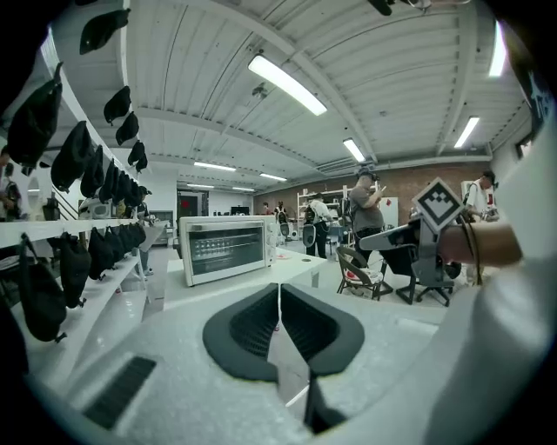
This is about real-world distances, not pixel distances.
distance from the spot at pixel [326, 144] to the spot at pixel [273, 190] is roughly 2.8 m
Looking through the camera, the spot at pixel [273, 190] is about 5.3 m away.
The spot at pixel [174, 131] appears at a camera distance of 2.1 m.
